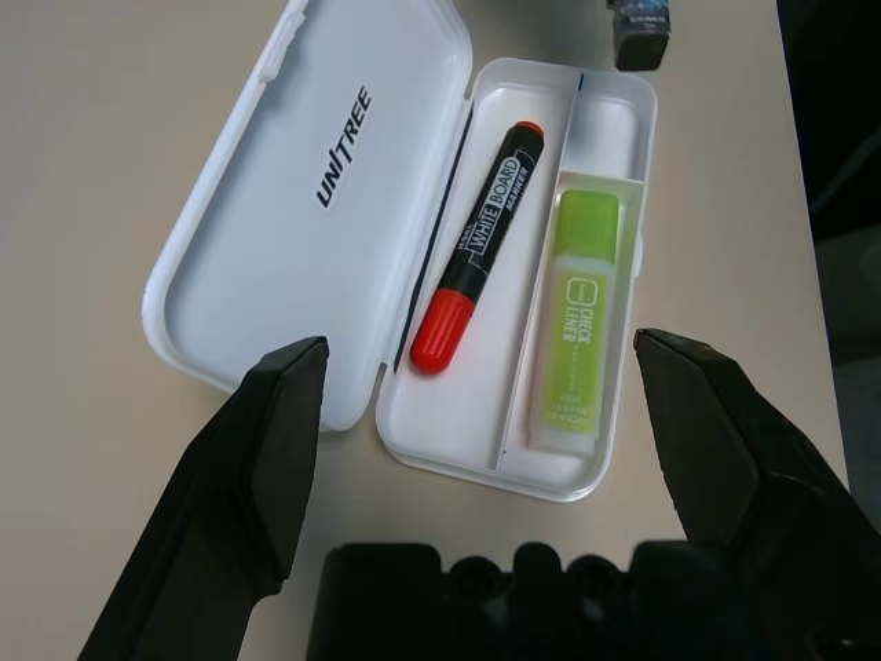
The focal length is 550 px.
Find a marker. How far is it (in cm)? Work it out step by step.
Location: (454, 302)
Opposite edges: (460, 240), (496, 256)
Apparent span = sqrt((496 - 460)^2 + (256 - 240)^2) = 39 px
Actual span ≈ 1.6 cm
Depth = focal length * actual span / apparent span = 550 * 1.6 / 39 = 22.6 cm
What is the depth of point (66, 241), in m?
0.23
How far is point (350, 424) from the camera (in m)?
0.19
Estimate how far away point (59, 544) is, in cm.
18.8
